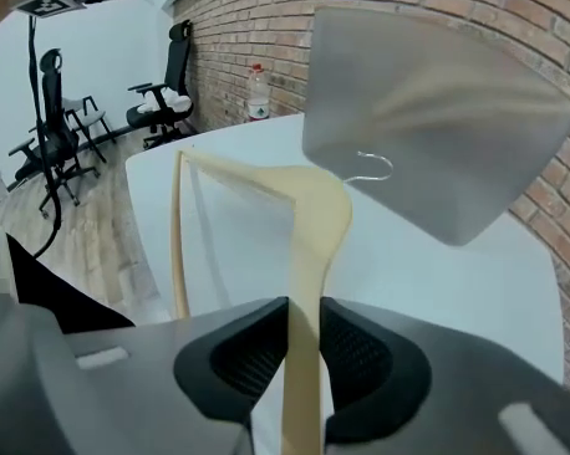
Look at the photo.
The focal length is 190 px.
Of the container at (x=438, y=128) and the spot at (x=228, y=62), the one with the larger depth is the spot at (x=228, y=62).
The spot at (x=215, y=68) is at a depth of 99 centimeters.
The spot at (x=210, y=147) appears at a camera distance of 34 centimeters.
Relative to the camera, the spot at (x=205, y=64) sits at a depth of 106 centimeters.
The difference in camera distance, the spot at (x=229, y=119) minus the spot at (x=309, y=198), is 99 centimeters.
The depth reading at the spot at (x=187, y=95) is 134 centimeters.
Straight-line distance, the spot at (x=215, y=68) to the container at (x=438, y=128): 143 centimeters.
